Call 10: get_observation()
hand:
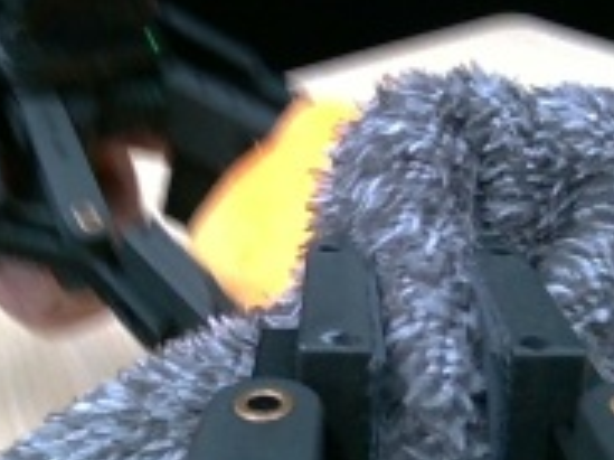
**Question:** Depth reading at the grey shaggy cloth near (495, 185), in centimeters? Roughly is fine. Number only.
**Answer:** 9

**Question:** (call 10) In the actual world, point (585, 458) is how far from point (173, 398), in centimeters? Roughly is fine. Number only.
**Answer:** 5

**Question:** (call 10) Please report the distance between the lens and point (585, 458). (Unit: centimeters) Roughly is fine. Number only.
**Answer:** 7

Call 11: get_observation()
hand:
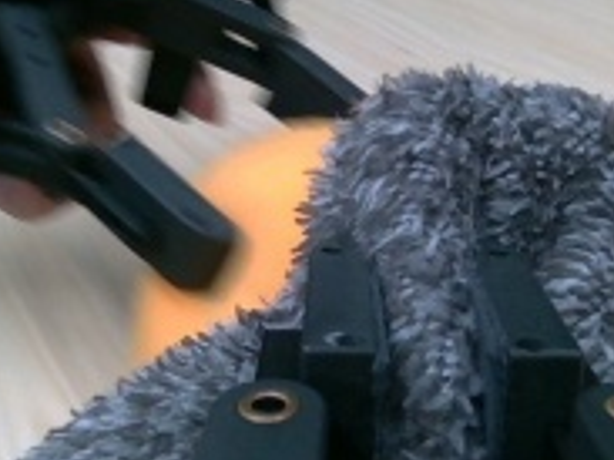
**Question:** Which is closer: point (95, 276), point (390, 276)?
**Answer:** point (390, 276)

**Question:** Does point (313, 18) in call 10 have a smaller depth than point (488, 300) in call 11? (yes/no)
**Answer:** no

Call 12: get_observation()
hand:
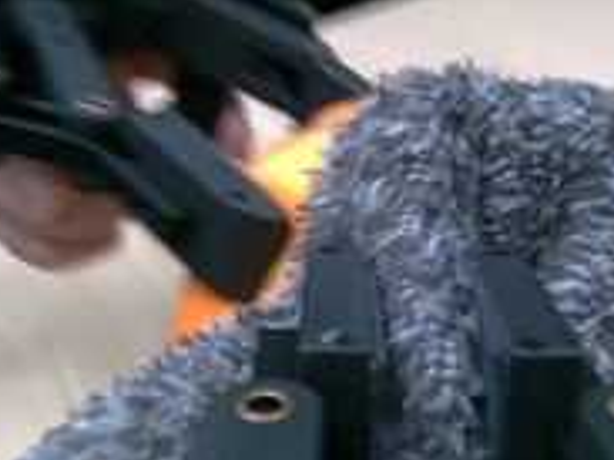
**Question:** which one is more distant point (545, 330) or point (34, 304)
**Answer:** point (34, 304)

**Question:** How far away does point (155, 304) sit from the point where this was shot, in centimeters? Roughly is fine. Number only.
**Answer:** 34

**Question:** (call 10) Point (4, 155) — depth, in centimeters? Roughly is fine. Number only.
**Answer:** 18

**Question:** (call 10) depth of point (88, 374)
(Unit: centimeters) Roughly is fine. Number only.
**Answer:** 33

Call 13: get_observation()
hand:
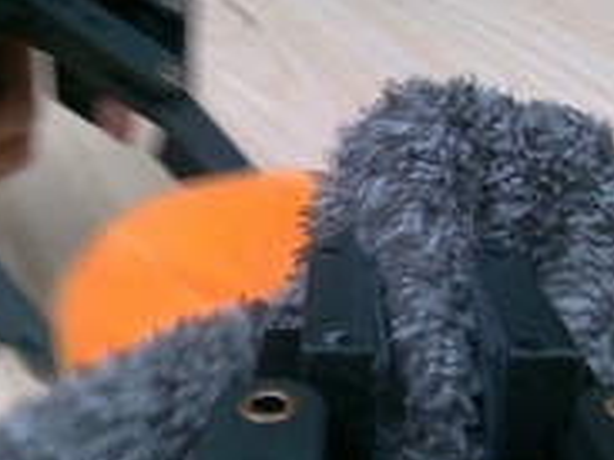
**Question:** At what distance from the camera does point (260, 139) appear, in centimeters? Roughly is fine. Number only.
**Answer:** 35

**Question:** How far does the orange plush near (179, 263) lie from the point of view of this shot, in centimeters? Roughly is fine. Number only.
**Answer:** 14

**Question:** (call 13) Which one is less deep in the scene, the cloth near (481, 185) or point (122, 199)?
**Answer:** cloth near (481, 185)

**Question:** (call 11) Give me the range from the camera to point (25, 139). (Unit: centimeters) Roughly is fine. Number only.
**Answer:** 17

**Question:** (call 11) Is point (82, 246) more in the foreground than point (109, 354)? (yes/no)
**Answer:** no

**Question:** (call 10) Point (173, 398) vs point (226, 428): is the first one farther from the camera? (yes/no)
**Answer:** yes

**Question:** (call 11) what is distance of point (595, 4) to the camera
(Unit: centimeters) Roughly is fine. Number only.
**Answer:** 47

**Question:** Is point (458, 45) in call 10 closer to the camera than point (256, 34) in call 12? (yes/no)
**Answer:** no

